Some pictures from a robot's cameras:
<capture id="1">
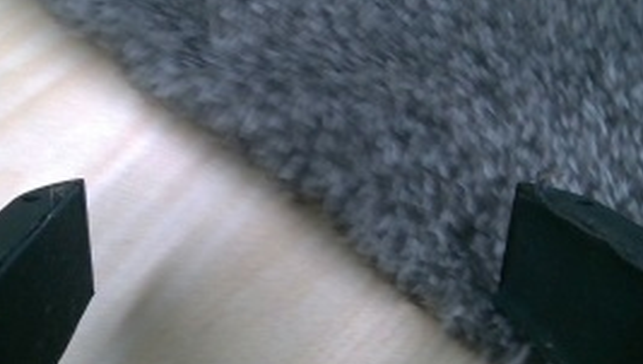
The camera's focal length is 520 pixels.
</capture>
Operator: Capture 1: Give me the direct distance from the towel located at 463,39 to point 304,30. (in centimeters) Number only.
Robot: 3.5
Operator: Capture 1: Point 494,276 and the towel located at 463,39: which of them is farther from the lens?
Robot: towel located at 463,39
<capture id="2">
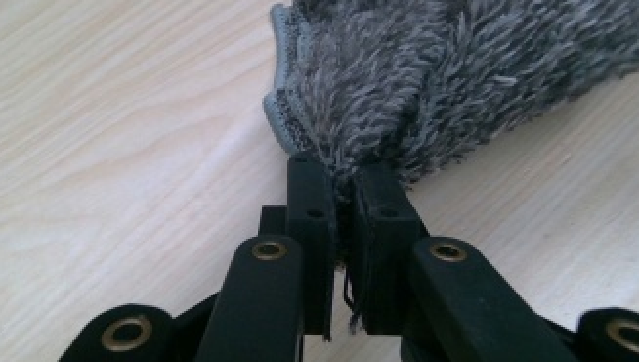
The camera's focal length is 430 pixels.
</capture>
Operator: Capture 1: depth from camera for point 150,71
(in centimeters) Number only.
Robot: 10.9
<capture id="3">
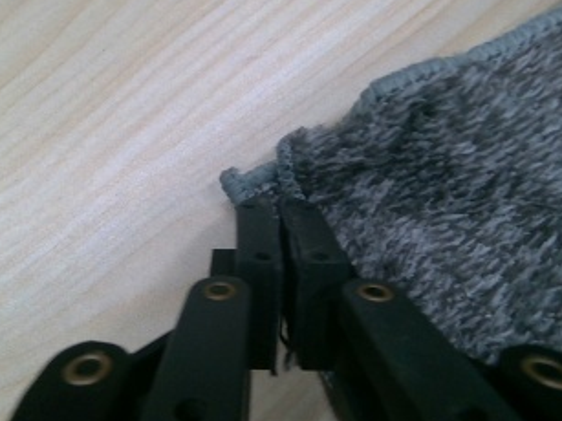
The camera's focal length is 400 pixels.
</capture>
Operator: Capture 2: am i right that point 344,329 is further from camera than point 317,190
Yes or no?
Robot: Yes.
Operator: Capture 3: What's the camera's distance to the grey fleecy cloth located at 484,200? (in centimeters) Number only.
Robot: 10.1
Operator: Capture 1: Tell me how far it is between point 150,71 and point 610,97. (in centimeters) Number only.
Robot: 9.6
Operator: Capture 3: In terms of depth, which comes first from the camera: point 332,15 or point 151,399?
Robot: point 151,399
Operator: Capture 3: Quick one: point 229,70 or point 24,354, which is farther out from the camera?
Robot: point 229,70
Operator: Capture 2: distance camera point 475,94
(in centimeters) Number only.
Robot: 10.1
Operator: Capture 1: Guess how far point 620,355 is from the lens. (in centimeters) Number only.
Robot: 7.1
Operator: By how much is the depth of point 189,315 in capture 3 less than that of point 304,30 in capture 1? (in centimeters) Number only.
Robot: 5.1
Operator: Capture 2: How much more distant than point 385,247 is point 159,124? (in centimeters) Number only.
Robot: 8.5
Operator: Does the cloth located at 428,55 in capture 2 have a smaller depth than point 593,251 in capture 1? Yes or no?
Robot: No.
